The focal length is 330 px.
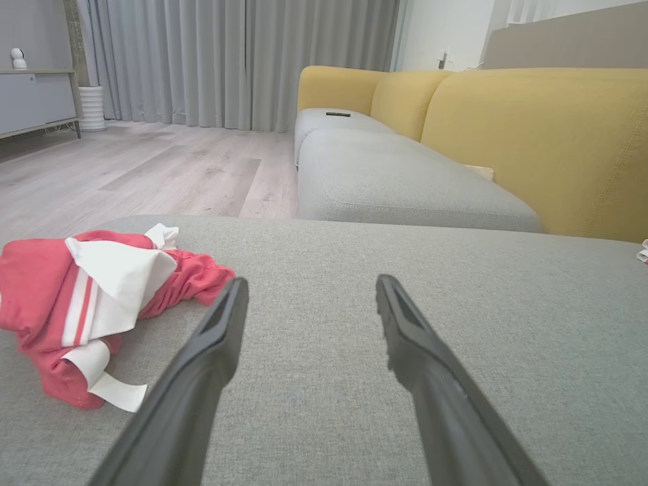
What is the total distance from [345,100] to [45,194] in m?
2.28

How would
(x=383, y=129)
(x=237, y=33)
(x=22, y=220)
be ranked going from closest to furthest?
1. (x=22, y=220)
2. (x=383, y=129)
3. (x=237, y=33)

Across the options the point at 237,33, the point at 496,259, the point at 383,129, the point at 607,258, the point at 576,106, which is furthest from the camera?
the point at 237,33

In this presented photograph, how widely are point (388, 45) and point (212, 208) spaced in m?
3.07

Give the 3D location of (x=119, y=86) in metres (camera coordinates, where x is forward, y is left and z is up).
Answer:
(3.495, 2.214, 1.702)

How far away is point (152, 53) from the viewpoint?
3.40 meters

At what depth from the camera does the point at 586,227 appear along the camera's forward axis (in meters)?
0.77

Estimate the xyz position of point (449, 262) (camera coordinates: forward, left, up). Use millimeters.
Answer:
(412, -154, -25)

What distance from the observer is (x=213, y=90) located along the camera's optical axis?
3.59 m

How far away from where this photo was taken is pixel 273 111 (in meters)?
3.76

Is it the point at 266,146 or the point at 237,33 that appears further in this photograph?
the point at 237,33

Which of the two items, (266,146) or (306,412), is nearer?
(306,412)

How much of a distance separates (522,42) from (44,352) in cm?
194.8

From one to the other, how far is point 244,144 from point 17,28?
1.86m

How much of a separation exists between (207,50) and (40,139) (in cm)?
183.3

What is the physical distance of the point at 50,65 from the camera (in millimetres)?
2721

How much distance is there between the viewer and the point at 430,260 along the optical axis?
0.41m

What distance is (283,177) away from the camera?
7.055 ft

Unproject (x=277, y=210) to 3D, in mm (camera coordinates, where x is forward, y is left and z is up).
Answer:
(1601, 228, 155)

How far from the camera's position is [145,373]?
231 mm

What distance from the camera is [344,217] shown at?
75.4 cm

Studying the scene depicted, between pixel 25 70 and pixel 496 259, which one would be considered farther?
pixel 25 70

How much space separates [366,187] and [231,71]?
340.7cm
